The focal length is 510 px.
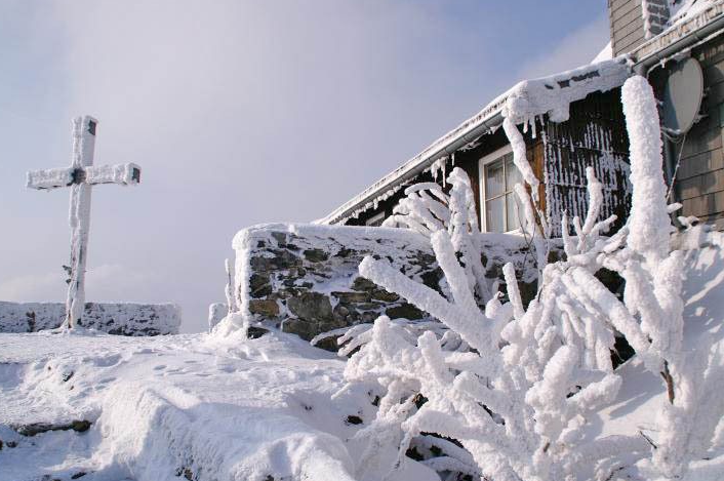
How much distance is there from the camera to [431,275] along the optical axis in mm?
5054

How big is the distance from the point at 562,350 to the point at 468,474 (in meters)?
1.50

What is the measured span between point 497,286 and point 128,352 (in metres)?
3.35

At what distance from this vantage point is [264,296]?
456 centimetres

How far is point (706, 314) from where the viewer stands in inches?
155

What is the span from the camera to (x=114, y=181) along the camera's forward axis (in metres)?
7.57

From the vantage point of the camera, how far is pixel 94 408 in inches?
116

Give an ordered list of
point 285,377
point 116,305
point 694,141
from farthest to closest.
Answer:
1. point 116,305
2. point 694,141
3. point 285,377

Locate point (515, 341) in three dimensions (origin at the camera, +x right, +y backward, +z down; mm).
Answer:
(549, -1836, 359)

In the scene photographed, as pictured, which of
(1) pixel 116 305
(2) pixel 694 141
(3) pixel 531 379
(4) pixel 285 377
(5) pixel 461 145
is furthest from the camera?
(1) pixel 116 305

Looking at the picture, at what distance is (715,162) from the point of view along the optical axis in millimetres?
5476

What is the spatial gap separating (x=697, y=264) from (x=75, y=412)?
16.7 feet

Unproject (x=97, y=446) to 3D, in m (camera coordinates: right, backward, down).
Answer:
(-1.36, -2.67, 1.06)

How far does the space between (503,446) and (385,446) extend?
2.53 ft

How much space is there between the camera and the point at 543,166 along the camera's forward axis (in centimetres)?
629

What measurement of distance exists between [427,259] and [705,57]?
154 inches

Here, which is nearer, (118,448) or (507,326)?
(507,326)

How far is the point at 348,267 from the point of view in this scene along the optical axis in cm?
485

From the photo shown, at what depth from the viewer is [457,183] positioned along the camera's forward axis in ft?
16.6

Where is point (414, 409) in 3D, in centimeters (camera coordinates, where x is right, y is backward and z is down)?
(32, -309, 101)

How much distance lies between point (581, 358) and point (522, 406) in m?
2.22

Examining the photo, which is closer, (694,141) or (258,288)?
(258,288)

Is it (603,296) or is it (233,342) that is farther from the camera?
(233,342)
